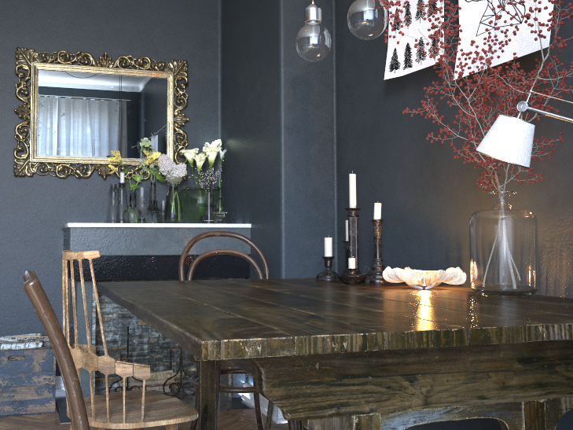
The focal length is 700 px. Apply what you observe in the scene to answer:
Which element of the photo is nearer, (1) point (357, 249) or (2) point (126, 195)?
(1) point (357, 249)

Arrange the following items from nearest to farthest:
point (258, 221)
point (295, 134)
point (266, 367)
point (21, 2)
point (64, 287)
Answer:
point (266, 367)
point (64, 287)
point (295, 134)
point (258, 221)
point (21, 2)

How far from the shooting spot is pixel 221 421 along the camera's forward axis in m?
3.39

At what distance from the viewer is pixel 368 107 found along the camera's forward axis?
10.7 feet

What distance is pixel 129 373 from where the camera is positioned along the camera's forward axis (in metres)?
1.91

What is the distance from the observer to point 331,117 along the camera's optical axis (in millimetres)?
3565

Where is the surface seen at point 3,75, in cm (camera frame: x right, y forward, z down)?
(-168, 402, -83)

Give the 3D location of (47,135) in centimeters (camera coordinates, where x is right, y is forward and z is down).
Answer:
(-143, 408, -47)

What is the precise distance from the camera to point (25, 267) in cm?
403

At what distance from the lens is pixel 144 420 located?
1948mm

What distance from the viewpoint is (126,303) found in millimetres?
1824

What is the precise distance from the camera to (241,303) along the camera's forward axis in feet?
5.59

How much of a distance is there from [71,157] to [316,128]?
1.56m

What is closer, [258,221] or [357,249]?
[357,249]

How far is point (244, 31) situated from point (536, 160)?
228 centimetres

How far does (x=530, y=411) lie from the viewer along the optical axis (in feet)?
4.92

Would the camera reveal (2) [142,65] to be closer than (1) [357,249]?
No

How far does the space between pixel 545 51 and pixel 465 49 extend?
11.1 inches

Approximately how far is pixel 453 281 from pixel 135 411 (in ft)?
3.38

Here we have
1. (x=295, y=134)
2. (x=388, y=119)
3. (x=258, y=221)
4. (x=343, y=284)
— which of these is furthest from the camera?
(x=258, y=221)

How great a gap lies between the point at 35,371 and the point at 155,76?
1915 mm

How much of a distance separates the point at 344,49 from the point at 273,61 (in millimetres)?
367

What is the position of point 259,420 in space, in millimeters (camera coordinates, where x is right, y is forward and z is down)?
(-114, 2955, 867)
